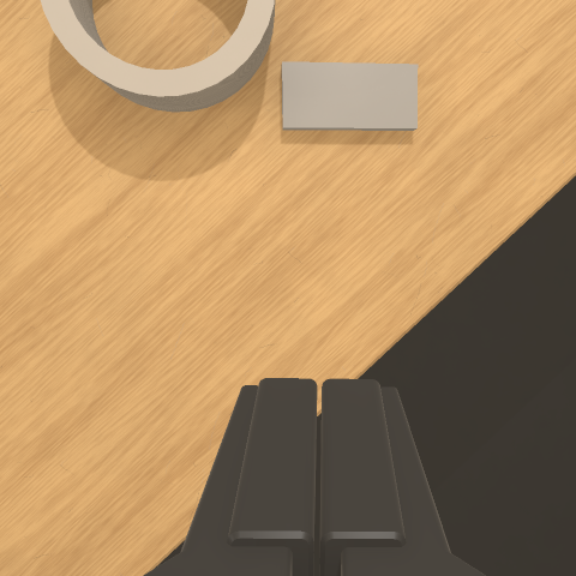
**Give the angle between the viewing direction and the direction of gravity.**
7°

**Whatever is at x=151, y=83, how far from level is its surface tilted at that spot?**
0°

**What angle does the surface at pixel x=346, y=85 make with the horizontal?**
0°

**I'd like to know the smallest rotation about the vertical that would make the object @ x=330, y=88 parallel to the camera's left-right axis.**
1°

